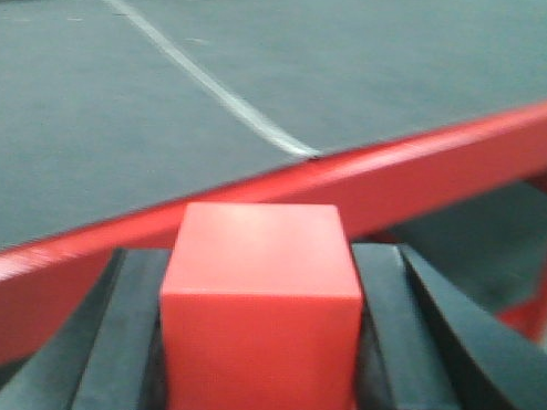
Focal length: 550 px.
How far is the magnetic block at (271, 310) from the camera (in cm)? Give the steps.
Actual size ≈ 3.3 cm
Edges: (161, 310), (361, 310)
Apparent size = 361 - 161 = 200 px
Distance = focal length × actual size / apparent size = 550 × 3.3 / 200 = 9.1 cm
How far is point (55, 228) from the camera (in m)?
0.505
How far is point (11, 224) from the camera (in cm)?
50.8
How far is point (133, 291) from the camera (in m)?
0.094
